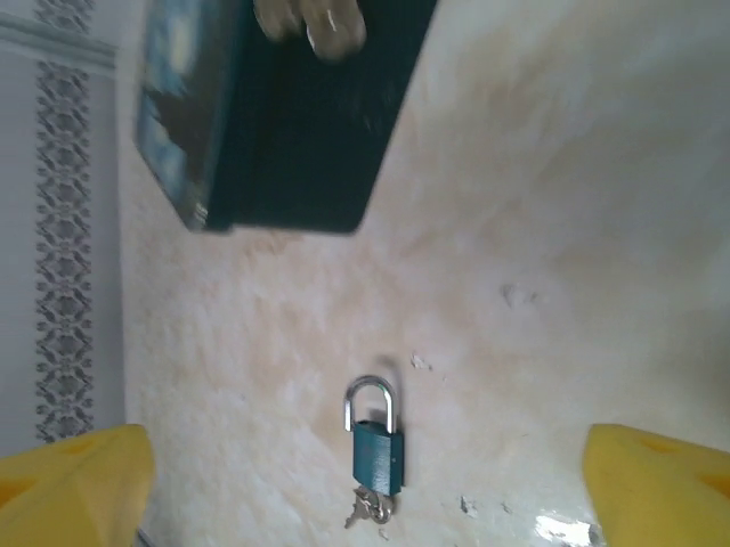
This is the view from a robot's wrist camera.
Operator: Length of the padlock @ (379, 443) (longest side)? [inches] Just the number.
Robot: 1.9
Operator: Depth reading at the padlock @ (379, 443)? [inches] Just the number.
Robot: 7.3
